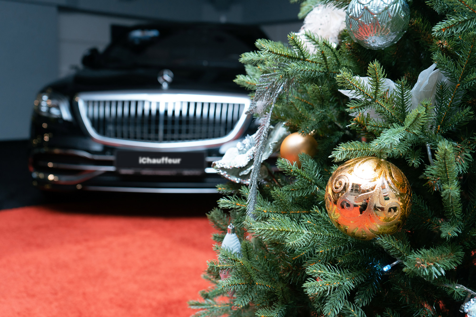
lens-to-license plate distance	3.3 metres
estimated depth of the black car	3.4 metres
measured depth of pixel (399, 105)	1.5 metres
